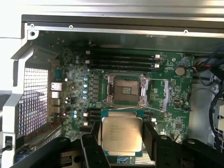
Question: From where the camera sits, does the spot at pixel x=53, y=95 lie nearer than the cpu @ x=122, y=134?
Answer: No.

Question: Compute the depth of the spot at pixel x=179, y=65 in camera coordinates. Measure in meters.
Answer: Close to 0.321 m.

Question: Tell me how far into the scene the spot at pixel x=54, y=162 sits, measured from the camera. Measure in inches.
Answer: I'd estimate 3.5 in.

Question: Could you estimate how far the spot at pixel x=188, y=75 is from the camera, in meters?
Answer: Its depth is about 0.322 m.

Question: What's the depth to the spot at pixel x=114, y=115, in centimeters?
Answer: It's about 14.6 cm away.

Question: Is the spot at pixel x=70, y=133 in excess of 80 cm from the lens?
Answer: No.

